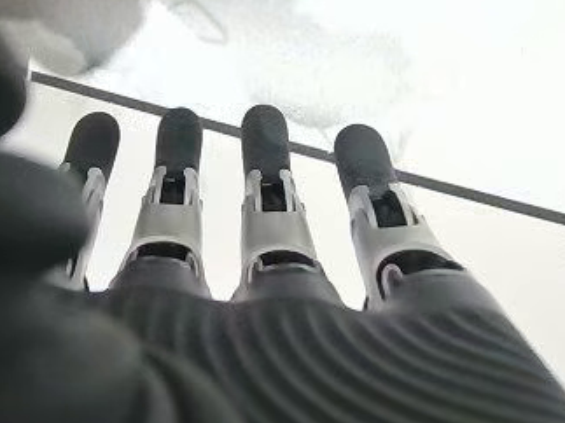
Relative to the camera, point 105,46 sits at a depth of 22.2 inches.
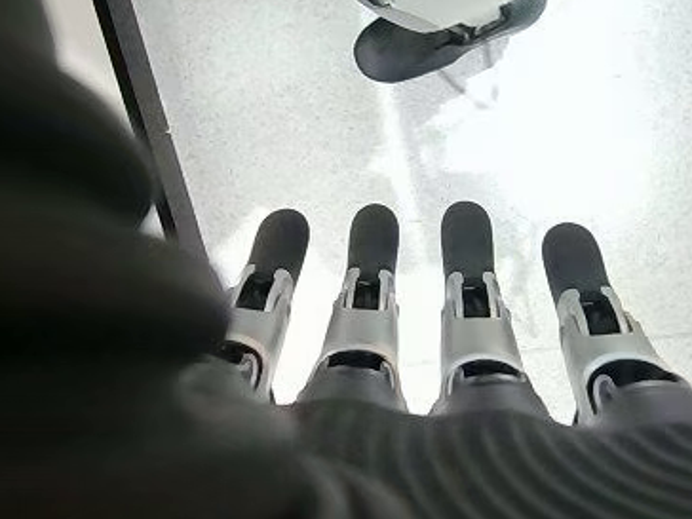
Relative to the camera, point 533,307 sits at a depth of 24.0 inches.
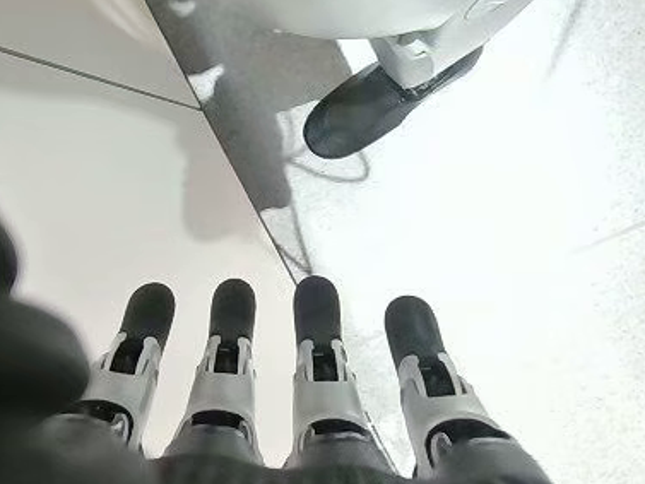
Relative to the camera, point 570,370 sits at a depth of 23.3 inches.
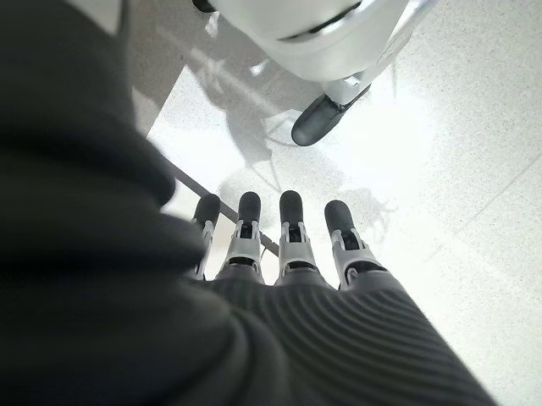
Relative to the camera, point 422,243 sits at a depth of 21.6 inches.
